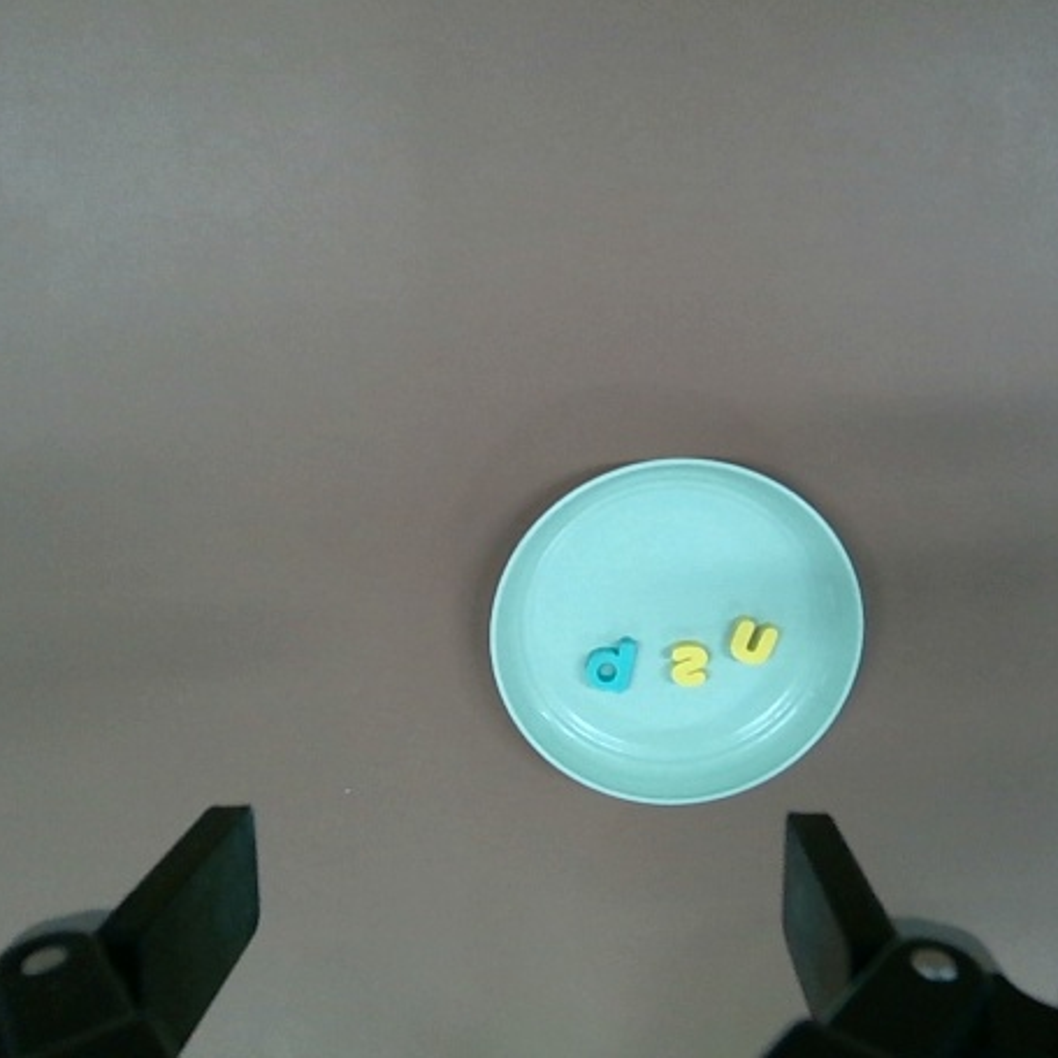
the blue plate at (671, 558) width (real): 20 centimetres.
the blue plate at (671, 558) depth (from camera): 49 centimetres.
